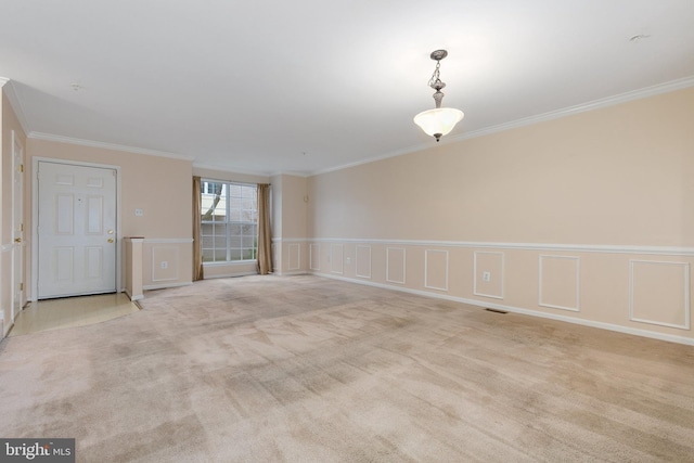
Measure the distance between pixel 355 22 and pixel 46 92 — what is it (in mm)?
3412

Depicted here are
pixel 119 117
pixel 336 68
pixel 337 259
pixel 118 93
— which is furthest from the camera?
pixel 337 259

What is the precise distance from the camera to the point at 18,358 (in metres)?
2.63

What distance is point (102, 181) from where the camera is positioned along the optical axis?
17.4 ft

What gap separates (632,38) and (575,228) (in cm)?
204

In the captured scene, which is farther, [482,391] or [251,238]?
[251,238]

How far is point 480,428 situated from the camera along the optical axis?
1736mm

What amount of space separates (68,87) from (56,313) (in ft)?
9.11

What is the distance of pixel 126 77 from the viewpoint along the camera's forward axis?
2.99 m

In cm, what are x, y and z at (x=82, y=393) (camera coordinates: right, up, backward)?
(-171, -105, -208)

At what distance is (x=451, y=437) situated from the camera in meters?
1.67

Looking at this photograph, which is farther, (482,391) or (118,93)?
(118,93)

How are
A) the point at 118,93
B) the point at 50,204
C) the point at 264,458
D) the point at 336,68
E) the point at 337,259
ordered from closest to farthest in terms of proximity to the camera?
the point at 264,458
the point at 336,68
the point at 118,93
the point at 50,204
the point at 337,259

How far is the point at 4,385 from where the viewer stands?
2166mm

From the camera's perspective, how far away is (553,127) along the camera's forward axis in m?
3.90

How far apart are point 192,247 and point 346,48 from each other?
5319 millimetres

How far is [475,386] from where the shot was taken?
220 centimetres

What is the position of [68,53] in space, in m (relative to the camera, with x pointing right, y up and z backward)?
(-2.26, 1.44, -2.60)

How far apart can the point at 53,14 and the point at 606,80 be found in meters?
4.52

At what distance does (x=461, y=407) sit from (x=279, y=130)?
4.01 m

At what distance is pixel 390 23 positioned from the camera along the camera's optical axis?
7.25ft

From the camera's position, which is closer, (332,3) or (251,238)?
(332,3)

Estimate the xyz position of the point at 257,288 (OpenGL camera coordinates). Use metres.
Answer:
(-1.62, -1.04, -5.80)
